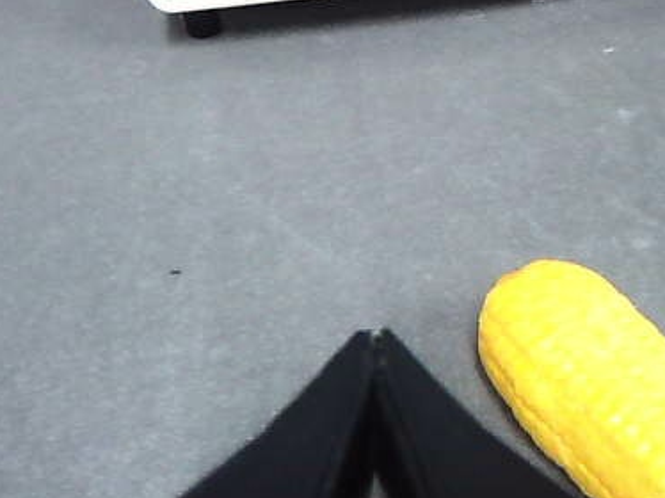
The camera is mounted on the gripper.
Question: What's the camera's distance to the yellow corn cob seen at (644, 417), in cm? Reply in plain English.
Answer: The camera is separated from the yellow corn cob seen at (644, 417) by 18.8 centimeters.

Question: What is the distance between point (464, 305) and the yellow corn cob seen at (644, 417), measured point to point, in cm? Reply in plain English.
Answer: The segment joining point (464, 305) and the yellow corn cob seen at (644, 417) has a length of 9.3 centimeters.

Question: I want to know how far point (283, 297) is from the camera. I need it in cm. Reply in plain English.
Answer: From where the picture was taken, point (283, 297) is about 28.5 centimeters away.

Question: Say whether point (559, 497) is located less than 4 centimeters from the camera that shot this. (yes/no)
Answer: no

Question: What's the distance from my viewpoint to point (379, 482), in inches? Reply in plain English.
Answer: From the lens, point (379, 482) is about 4.7 inches away.

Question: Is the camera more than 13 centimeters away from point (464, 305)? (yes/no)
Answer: yes

